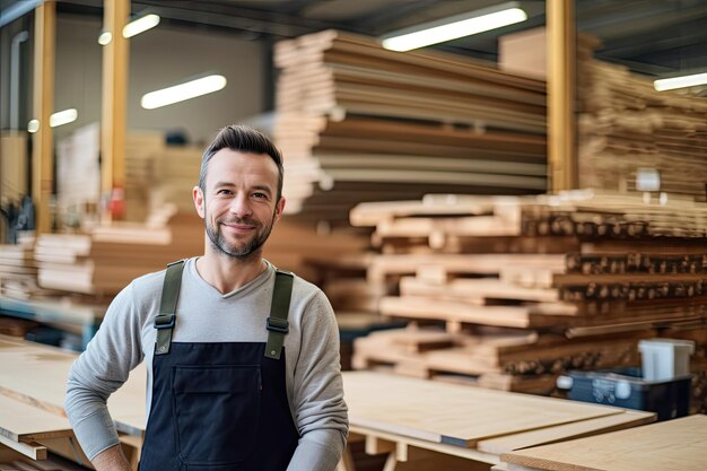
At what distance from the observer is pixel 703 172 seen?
4.30 metres

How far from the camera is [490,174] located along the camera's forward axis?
670 centimetres

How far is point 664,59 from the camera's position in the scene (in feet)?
15.1

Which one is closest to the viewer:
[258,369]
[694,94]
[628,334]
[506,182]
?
[258,369]

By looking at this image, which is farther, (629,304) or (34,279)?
(34,279)

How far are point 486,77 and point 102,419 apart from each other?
178 inches

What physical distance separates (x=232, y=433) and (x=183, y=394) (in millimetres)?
155

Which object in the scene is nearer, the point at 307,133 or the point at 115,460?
the point at 115,460

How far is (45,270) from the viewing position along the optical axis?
19.7 feet

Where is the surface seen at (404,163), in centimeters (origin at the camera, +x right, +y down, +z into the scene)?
(33, -46, 640)

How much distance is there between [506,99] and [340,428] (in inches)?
178

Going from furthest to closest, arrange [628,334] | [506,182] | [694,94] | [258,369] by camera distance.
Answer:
[506,182]
[628,334]
[694,94]
[258,369]

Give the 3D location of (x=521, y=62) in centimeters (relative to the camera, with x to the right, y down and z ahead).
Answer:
(114, -117, 675)

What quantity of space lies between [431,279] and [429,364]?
45 cm

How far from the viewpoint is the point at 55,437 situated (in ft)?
11.3

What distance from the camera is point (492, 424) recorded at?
367cm

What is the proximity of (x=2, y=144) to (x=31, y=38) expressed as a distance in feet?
1.92

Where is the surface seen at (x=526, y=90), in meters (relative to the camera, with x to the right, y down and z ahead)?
(1.17, -0.97, 6.71)

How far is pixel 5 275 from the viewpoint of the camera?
480 cm

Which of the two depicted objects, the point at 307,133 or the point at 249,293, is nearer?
the point at 249,293

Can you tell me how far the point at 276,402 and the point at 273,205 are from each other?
50 cm

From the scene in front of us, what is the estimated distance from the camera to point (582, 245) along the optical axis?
4.77 meters

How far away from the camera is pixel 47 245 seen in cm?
608
